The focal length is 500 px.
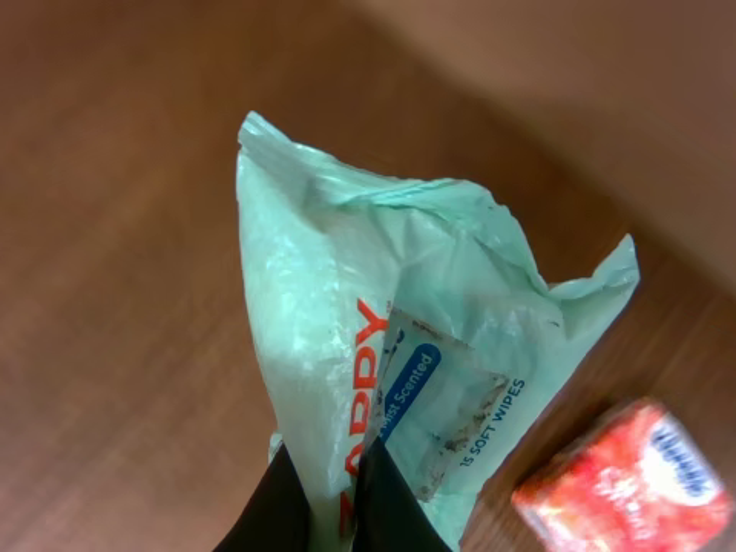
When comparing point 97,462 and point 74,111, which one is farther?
point 74,111

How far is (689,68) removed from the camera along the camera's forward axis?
0.204m

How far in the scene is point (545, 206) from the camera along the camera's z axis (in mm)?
273

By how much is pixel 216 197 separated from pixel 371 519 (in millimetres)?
205

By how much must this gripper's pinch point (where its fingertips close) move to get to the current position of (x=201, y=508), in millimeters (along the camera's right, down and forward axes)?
(-65, 65, 113)

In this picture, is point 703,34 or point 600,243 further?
point 600,243

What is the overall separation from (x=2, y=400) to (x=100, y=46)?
0.594ft

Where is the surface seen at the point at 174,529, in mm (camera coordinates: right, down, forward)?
(-82, 107, 204)

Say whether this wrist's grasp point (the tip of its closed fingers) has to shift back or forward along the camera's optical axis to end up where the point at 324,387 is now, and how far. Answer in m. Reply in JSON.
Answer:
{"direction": "back", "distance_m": 0.021}

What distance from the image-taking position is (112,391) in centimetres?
21.2

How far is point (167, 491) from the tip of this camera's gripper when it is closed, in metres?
0.149

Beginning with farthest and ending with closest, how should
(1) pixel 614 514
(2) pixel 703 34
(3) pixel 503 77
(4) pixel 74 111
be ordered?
(3) pixel 503 77 → (4) pixel 74 111 → (1) pixel 614 514 → (2) pixel 703 34

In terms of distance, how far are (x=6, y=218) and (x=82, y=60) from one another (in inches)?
3.57

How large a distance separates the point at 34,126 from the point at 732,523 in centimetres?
39.1

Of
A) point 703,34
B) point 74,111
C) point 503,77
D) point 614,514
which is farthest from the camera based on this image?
point 503,77

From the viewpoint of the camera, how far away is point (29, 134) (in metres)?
0.232

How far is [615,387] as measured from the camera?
0.255 m

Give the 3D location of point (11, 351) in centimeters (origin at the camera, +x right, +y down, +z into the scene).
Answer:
(-15.7, 3.4, 20.8)

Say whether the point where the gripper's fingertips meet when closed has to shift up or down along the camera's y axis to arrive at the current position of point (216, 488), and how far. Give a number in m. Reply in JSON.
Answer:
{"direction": "down", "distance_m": 0.057}

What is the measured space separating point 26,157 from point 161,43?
9.0cm

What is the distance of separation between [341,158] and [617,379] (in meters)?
0.179

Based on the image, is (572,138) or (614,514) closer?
(614,514)

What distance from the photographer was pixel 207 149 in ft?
0.808

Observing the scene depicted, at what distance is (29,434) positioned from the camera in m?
0.202

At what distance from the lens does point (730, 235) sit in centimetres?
25.0

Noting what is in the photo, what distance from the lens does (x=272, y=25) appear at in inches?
10.65

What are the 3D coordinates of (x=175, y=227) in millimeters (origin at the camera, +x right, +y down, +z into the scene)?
(-93, -23, 234)
